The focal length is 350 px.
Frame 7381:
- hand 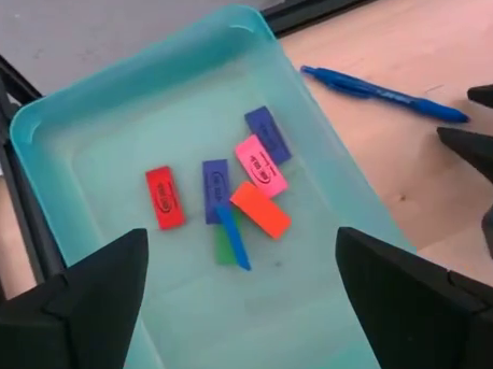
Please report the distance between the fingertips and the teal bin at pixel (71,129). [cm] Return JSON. {"estimate_cm": 22.7}
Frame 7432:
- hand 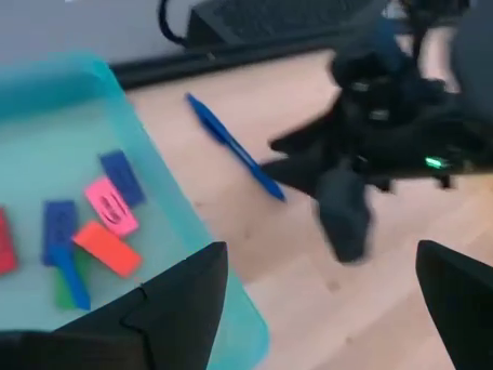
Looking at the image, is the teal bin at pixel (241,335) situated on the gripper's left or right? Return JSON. {"estimate": "left"}
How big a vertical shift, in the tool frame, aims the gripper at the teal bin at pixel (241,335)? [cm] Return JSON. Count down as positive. {"down_cm": 15.4}
